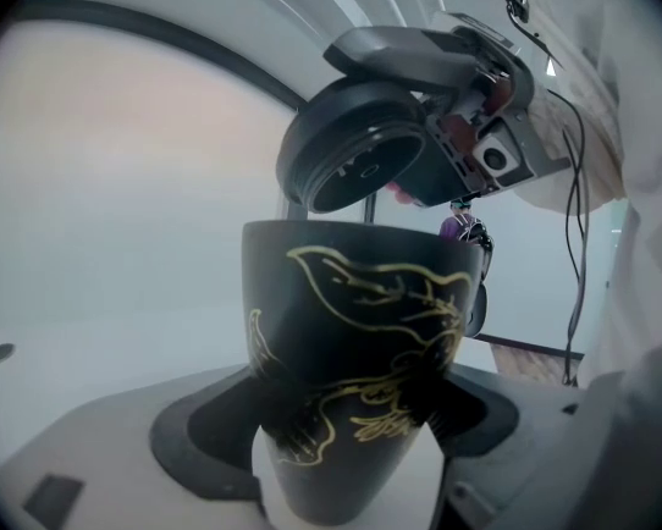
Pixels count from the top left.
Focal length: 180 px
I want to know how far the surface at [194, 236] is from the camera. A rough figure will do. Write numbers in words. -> Sixty-five centimetres.
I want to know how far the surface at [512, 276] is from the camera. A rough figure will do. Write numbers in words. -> One hundred sixty centimetres.
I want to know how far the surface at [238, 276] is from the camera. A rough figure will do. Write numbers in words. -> Eighty-four centimetres.
